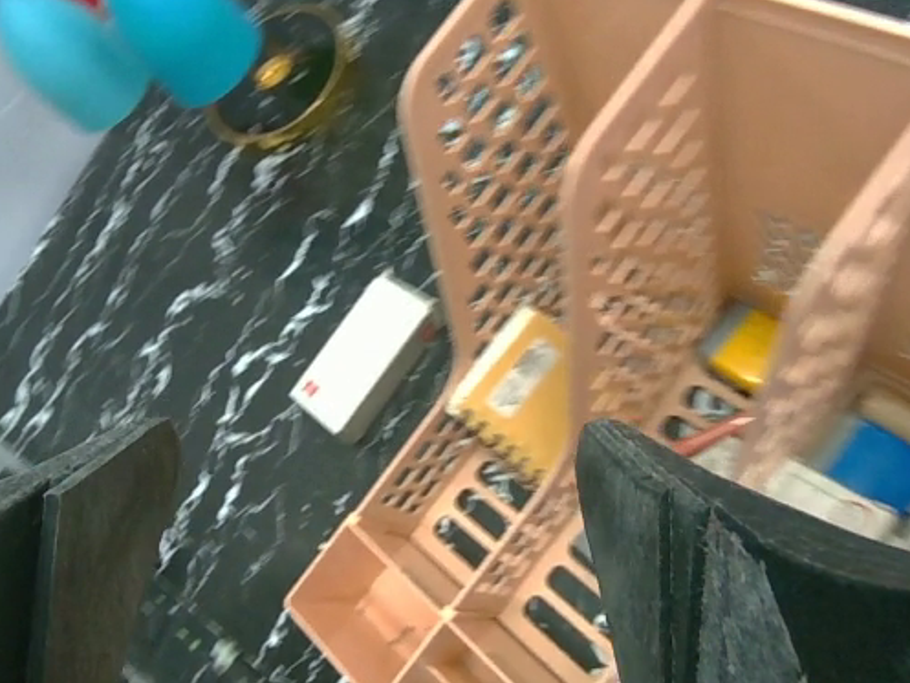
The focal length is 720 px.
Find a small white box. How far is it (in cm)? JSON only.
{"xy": [390, 325], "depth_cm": 52.4}
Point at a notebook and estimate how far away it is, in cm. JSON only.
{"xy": [511, 396], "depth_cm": 42.8}
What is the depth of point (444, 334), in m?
0.544
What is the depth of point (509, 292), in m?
0.417
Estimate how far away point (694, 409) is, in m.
0.448
